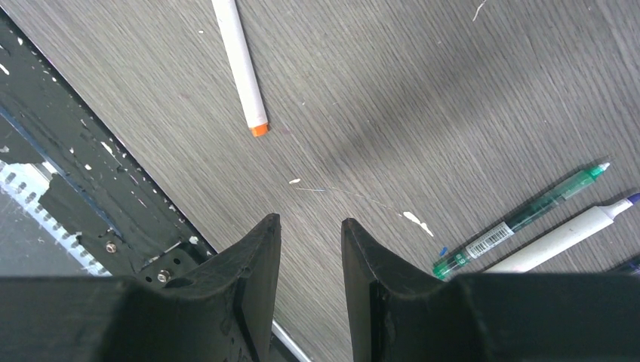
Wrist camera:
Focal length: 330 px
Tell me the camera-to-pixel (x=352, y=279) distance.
roughly 10.4 centimetres
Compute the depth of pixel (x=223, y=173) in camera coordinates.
roughly 23.7 centimetres
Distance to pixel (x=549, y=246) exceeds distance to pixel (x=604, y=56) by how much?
roughly 3.7 centimetres
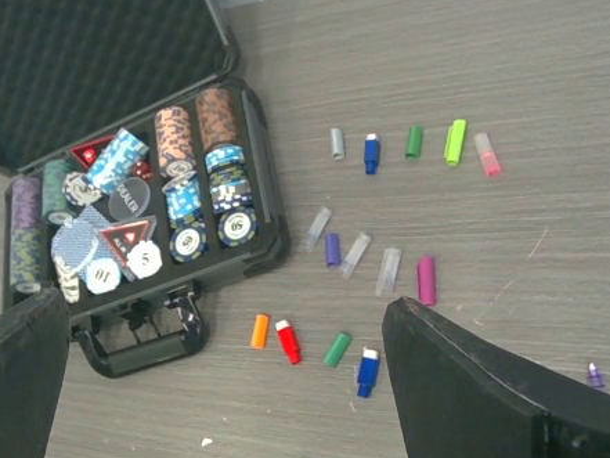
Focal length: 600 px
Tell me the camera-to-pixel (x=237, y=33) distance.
roughly 72.2 centimetres
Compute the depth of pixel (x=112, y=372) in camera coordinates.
roughly 58.8 centimetres
